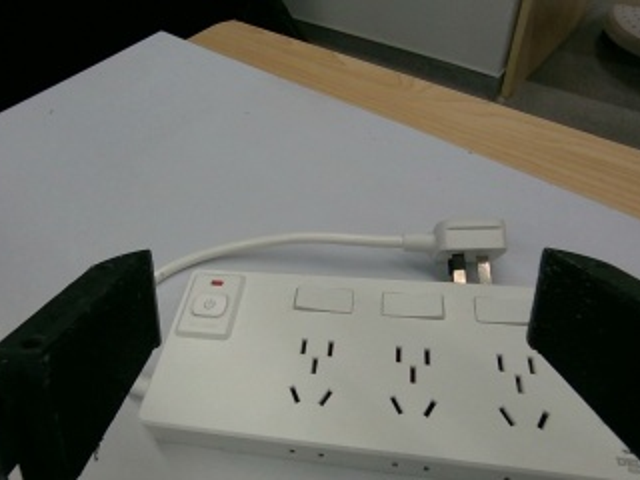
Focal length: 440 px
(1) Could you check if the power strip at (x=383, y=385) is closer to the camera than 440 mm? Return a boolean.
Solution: true
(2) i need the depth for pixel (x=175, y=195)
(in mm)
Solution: ~323 mm
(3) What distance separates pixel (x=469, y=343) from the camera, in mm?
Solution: ~200 mm
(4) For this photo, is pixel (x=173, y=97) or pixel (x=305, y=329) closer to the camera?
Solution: pixel (x=305, y=329)
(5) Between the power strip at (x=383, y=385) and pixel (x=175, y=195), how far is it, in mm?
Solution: ~213 mm
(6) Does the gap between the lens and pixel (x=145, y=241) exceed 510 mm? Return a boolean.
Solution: false
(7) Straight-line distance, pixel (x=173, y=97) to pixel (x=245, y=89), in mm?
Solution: ~71 mm
